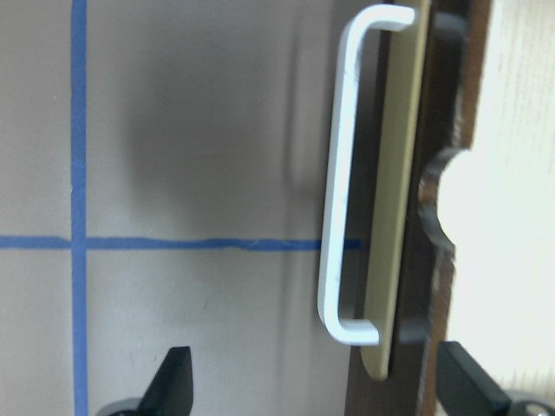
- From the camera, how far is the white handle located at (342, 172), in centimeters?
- It's roughly 19 cm from the lens.
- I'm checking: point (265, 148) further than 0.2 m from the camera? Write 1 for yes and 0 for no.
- 1
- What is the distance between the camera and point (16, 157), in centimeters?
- Point (16, 157) sits about 29 cm away.
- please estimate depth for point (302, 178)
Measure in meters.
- Somewhere near 0.35 m.
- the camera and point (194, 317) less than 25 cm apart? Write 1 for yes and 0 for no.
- 0
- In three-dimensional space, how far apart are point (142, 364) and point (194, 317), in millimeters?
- About 56 mm apart.
